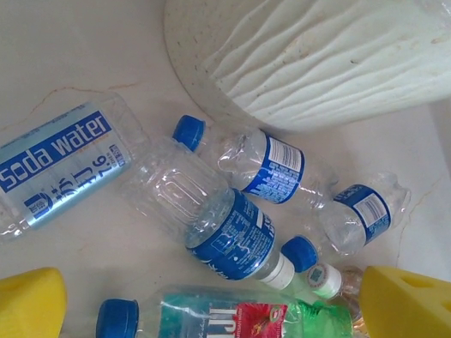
Someone told to hand over the right one of the blue-labelled bottle at (172,187) and the blue-capped bottle at (10,191), as seen in this photo, gives the blue-labelled bottle at (172,187). Was that wrong? Answer: No
Suppose a robot must pull the blue-capped bottle at (10,191), not push it, so it ends up further off-centre in the image. Which side of the blue-capped bottle at (10,191) should the gripper hold, left or right? Answer: Left
